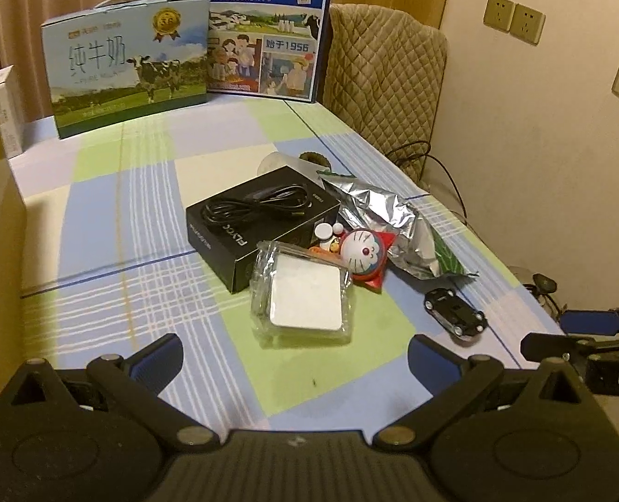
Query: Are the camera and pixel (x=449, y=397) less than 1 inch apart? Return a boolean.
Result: False
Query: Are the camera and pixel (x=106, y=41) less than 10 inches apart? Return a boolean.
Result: False
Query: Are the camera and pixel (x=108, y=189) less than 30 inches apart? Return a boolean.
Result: True
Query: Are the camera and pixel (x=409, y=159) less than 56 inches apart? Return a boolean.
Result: True
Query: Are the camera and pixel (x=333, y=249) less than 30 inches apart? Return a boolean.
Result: True
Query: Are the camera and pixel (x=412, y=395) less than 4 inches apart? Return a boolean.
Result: False
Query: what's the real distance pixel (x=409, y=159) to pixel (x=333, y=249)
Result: 30.5 inches.
